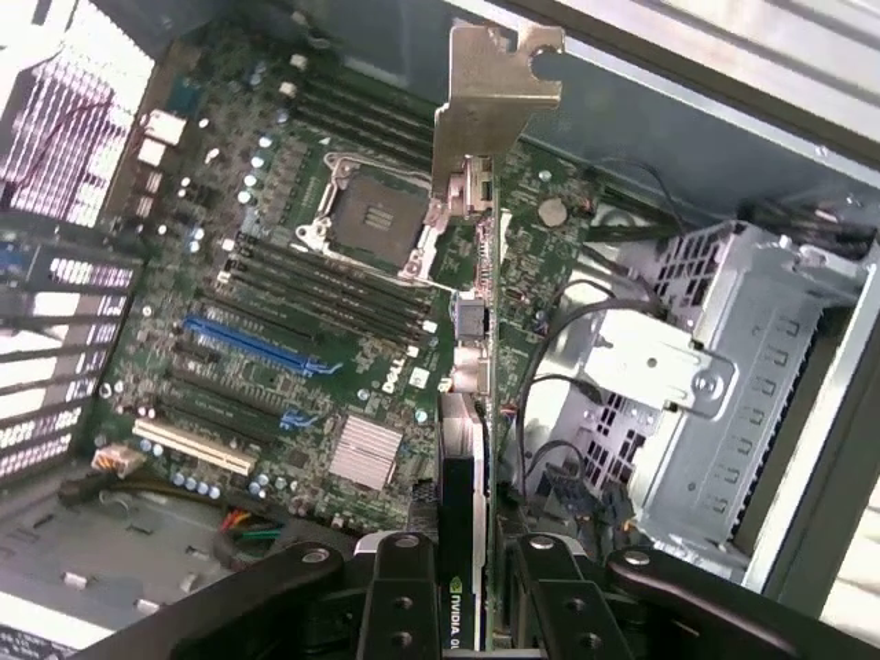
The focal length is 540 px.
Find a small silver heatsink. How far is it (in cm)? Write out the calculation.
Location: (365, 451)
Edge pixels: (355, 481), (377, 425)
Span in pixels = √((377 - 355)² + (481 - 425)²) = 60 px
Actual span ≈ 4.4 cm
Distance = focal length × actual span / span in pixels = 540 × 4.4 / 60 = 39.6 cm
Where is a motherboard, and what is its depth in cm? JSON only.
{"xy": [275, 316], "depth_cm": 38.7}
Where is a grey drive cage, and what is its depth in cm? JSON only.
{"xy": [714, 358], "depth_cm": 31.8}
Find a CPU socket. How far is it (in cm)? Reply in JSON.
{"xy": [373, 206], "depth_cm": 38.5}
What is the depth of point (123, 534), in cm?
32.4
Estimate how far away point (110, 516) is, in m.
0.336
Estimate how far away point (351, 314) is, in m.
0.387
